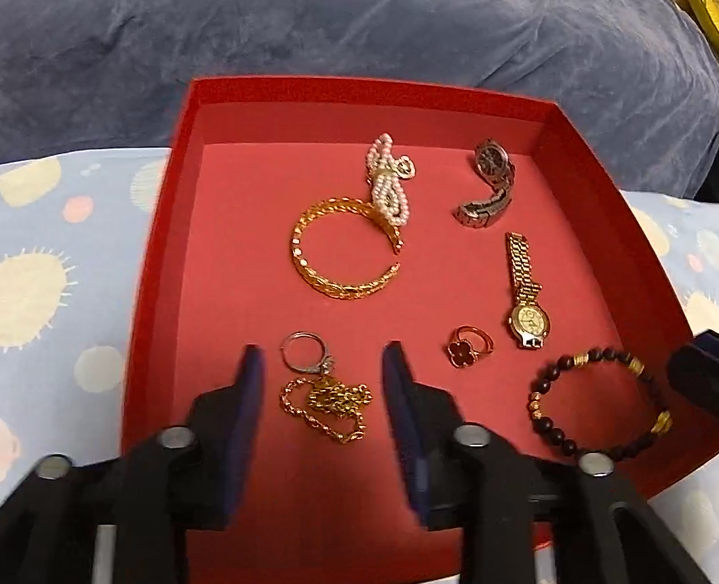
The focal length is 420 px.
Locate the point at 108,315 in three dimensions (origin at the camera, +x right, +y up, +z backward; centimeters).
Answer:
(-11.6, -1.3, -17.1)

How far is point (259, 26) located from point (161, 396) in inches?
22.20

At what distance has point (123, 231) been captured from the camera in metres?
0.197

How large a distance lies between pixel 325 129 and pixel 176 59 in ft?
1.459

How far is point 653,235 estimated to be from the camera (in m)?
0.277

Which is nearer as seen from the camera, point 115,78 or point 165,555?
point 165,555

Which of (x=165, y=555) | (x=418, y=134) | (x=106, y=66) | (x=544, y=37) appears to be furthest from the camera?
(x=544, y=37)

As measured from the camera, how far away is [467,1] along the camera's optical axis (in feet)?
1.763

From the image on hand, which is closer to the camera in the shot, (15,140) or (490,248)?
(490,248)

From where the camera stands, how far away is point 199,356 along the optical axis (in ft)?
0.560

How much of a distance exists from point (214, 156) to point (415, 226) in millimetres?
127

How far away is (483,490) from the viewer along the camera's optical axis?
0.067 m

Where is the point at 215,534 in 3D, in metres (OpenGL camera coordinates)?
(-0.052, -0.093, -0.133)

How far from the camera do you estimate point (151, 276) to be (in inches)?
5.57

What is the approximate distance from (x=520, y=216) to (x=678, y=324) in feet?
0.396

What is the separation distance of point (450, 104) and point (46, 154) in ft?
2.369

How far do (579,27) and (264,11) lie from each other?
564 mm

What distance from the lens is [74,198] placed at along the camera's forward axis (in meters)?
0.201

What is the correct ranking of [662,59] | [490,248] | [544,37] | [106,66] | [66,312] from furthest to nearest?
[662,59] → [544,37] → [106,66] → [490,248] → [66,312]

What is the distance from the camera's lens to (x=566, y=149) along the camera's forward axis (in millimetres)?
245

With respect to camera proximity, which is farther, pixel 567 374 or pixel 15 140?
pixel 15 140

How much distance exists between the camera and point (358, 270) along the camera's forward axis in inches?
8.21

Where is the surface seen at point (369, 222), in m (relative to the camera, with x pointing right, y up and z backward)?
(0.006, 0.038, -0.226)
